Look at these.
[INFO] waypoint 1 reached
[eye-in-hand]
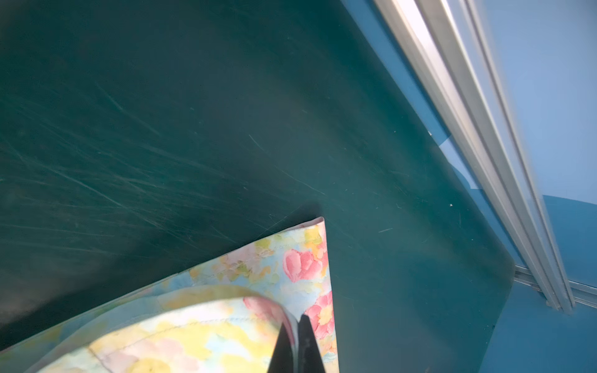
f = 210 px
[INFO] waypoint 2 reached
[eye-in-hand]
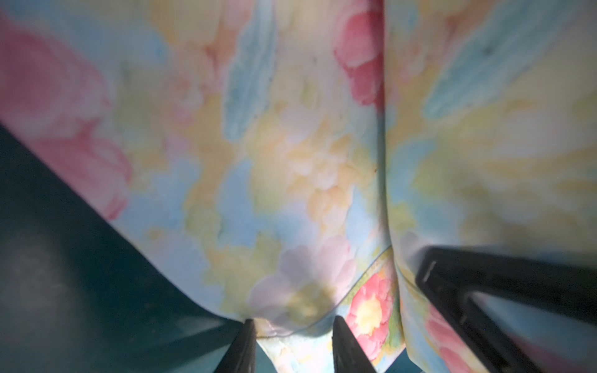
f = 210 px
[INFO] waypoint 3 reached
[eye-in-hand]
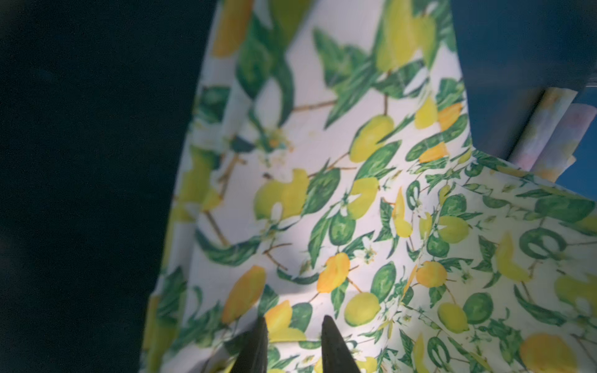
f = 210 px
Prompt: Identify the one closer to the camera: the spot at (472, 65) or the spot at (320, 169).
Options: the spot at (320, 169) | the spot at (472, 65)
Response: the spot at (320, 169)

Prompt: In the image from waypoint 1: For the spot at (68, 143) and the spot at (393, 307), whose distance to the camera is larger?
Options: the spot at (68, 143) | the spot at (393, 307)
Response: the spot at (393, 307)

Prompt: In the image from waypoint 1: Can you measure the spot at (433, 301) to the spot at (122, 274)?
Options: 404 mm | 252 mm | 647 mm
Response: 404 mm

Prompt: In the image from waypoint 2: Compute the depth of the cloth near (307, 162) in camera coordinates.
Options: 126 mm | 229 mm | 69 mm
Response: 69 mm

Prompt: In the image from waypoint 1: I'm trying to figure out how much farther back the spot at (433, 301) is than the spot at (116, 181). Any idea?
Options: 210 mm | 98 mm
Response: 210 mm

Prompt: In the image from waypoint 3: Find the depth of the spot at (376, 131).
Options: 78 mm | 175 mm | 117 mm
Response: 78 mm

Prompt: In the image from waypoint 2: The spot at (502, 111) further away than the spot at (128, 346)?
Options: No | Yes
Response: No

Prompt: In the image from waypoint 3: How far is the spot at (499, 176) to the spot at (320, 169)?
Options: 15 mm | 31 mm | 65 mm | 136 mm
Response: 136 mm

